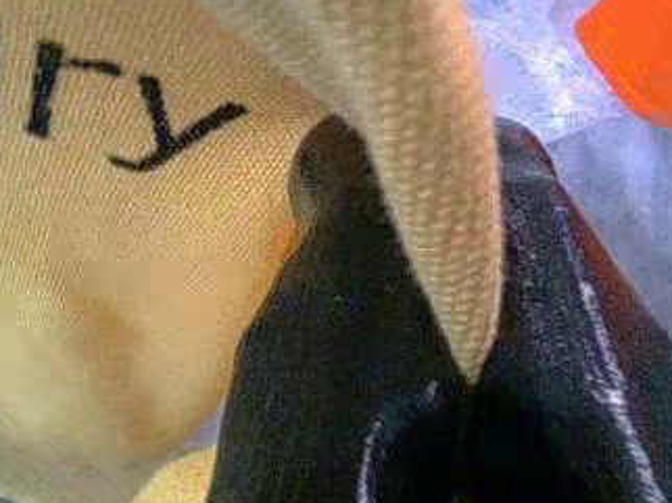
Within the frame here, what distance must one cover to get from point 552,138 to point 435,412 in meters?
0.87

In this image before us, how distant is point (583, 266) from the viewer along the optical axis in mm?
63

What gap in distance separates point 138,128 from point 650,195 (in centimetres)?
87.7

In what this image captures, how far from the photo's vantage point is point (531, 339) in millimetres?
59

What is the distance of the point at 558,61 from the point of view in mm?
923

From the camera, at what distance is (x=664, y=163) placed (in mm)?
920

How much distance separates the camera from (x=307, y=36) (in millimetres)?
62

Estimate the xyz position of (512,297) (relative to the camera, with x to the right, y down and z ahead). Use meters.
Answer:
(0.013, 0.003, 0.060)

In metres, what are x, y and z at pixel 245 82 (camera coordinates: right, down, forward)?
(-0.011, -0.020, 0.097)

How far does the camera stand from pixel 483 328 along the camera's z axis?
2.49 inches

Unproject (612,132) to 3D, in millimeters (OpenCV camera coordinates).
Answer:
(304, -131, 908)

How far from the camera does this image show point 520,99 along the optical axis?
35.21 inches

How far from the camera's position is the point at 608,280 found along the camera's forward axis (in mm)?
64

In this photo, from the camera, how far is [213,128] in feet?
0.34
